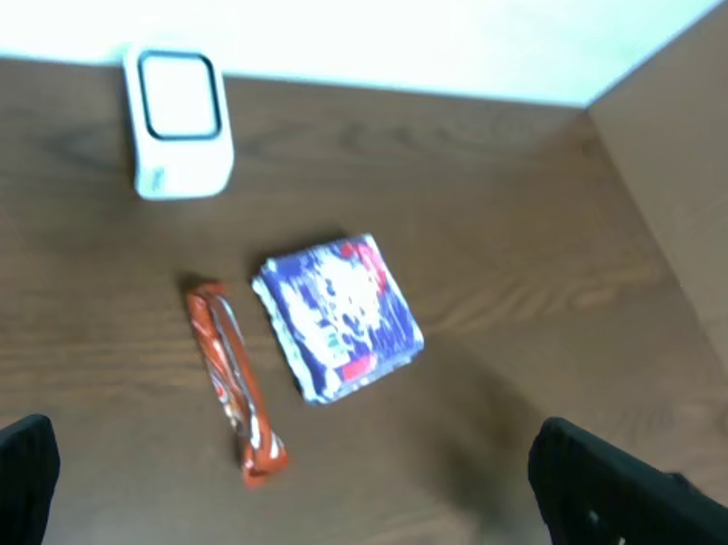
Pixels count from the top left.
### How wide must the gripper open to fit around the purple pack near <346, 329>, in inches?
4.9

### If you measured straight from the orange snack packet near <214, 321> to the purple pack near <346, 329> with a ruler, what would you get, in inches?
4.5

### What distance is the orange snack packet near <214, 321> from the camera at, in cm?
42.0

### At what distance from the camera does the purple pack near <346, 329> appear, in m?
0.440

